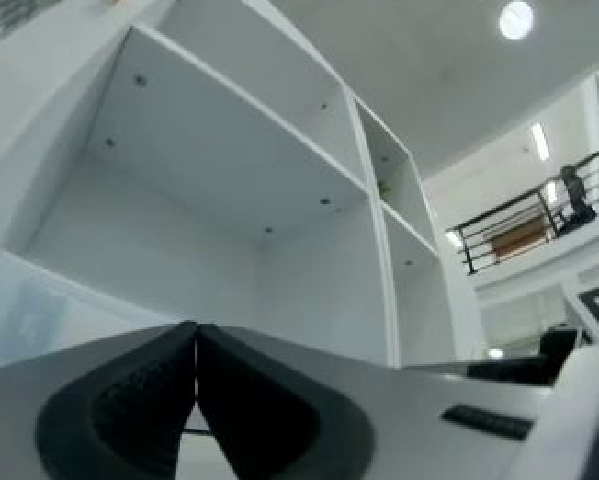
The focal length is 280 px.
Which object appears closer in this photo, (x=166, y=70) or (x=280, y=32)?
(x=166, y=70)

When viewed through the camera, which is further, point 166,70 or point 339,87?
point 339,87

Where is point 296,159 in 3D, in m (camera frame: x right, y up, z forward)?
(0.000, 0.105, 0.363)

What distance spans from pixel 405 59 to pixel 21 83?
12.856ft

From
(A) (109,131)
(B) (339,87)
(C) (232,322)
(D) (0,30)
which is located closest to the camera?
(D) (0,30)

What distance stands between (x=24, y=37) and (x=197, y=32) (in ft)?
1.456

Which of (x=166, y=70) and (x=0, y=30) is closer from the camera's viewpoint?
(x=0, y=30)

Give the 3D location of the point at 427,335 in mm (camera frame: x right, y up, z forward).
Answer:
(261, -191, 582)

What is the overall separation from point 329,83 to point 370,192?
0.299 m

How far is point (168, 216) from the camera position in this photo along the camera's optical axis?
1.370 ft

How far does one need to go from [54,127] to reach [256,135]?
230mm

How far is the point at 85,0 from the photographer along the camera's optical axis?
0.429ft

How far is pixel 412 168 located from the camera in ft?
2.435

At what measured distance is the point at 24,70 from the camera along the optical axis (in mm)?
89

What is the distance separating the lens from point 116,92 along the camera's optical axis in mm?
242

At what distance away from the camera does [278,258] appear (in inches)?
20.58

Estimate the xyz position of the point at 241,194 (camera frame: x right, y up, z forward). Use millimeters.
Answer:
(-87, 70, 422)

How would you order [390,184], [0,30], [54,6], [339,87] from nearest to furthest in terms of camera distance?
[0,30] < [54,6] < [339,87] < [390,184]

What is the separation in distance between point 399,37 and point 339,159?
3343 millimetres

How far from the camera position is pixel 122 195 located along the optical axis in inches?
14.24

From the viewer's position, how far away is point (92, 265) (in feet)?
0.993

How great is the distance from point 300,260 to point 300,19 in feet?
11.671

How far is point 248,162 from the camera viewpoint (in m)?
0.364
